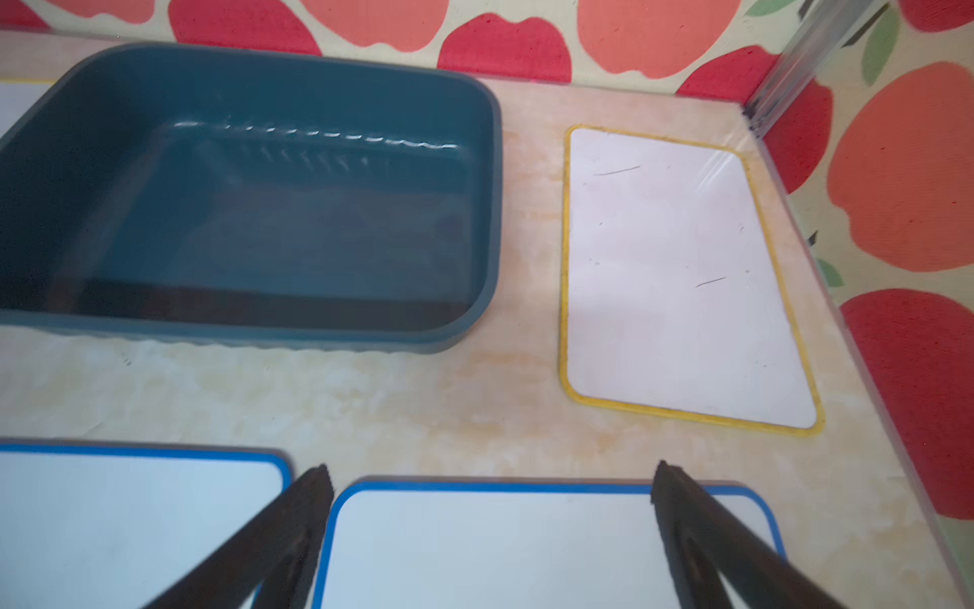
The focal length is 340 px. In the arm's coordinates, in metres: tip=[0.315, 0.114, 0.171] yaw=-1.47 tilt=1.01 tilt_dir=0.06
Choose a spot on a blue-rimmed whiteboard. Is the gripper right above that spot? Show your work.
Blue-rimmed whiteboard: at (424, 544)
Spot straight below the gripper: (470, 507)
Error right in the picture ~ -0.029 m
Error up in the picture ~ -0.019 m
Picture right, in the arm's axes = (cos(yaw), sin(yaw)) = (cos(-1.47), sin(-1.47)) = (0.101, -0.995)
Picture up, in the arm's axes = (-sin(yaw), cos(yaw)) = (0.995, 0.101)
Move = error right * picture right + error up * picture up = -0.029 * (0.101, -0.995) + (-0.019) * (0.995, 0.101) = (-0.022, 0.027) m
New position = tip + move = (0.315, 0.114) + (-0.022, 0.027) = (0.293, 0.141) m
Length of the move = sqrt((-0.022)**2 + 0.027**2) = 0.035 m
Lined up (within 0.02 m)? 0.035 >= 0.02, so no
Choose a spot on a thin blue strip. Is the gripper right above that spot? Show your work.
Thin blue strip: at (370, 485)
Spot straight below the gripper: (470, 507)
Error right in the picture ~ -0.068 m
Error up in the picture ~ 0.012 m
Picture right, in the arm's axes = (cos(yaw), sin(yaw)) = (cos(-1.47), sin(-1.47)) = (0.101, -0.995)
Picture up, in the arm's axes = (-sin(yaw), cos(yaw)) = (0.995, 0.101)
Move = error right * picture right + error up * picture up = -0.068 * (0.101, -0.995) + 0.012 * (0.995, 0.101) = (0.005, 0.069) m
New position = tip + move = (0.315, 0.114) + (0.005, 0.069) = (0.320, 0.183) m
Length of the move = sqrt(0.005**2 + 0.069**2) = 0.069 m
Lined up (within 0.02 m)? 0.069 >= 0.02, so no
